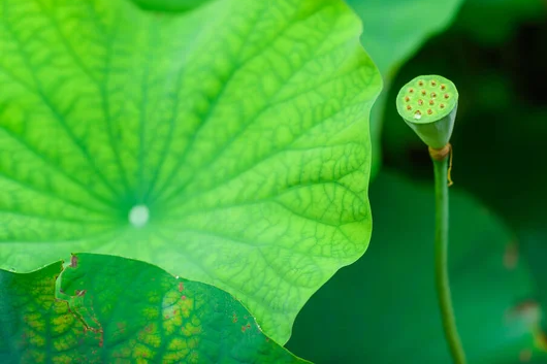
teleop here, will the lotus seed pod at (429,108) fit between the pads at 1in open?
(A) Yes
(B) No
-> (B) No
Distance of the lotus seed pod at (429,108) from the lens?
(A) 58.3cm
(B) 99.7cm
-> (B) 99.7cm
